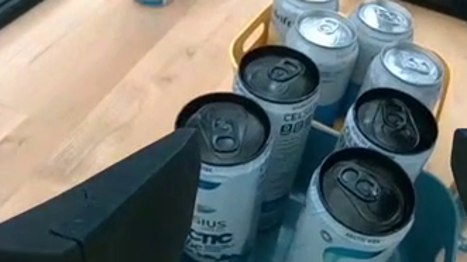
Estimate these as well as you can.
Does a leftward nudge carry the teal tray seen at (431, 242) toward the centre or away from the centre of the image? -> toward the centre
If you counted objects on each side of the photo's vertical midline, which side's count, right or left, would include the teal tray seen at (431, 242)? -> right
